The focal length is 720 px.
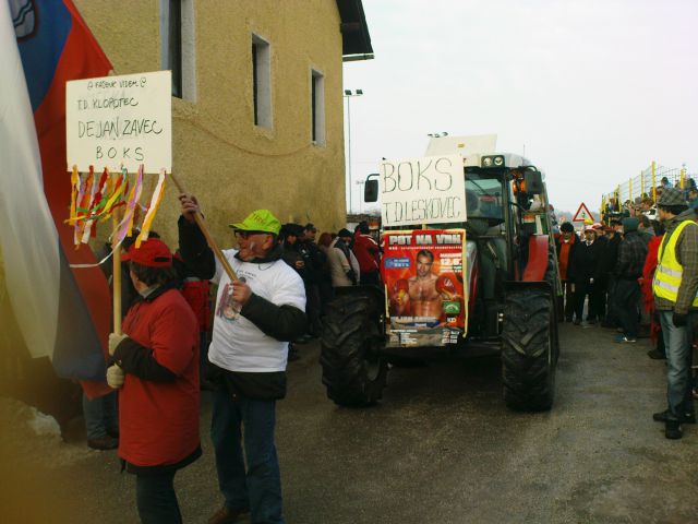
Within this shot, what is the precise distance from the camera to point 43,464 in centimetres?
544

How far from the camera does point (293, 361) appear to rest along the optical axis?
9.33m

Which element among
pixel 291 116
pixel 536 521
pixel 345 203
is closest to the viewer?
pixel 536 521

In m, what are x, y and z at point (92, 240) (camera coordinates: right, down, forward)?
(-2.50, -0.21, 7.06)

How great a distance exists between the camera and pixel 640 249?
10.2 metres

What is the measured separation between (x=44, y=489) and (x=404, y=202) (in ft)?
12.9

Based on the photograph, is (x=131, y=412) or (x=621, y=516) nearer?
(x=131, y=412)

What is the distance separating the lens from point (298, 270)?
32.5 feet

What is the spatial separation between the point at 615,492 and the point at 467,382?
3.34 metres

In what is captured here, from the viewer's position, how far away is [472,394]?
24.2 ft

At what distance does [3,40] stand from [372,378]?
182 inches

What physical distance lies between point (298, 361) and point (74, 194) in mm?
6035

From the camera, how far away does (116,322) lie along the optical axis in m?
3.46

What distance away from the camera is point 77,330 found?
12.6ft

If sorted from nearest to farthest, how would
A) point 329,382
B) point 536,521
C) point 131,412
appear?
1. point 131,412
2. point 536,521
3. point 329,382

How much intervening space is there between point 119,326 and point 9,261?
654 mm

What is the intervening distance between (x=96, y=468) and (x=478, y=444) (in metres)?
2.89

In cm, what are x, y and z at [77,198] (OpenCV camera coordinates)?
(-133, -31, 356)

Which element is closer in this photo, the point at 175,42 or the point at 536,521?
the point at 536,521

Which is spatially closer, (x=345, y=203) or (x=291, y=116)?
(x=291, y=116)

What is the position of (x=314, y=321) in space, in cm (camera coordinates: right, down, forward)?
(-52, 90, 1101)

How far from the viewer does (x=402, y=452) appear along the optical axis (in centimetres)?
556

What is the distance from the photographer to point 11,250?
3525mm
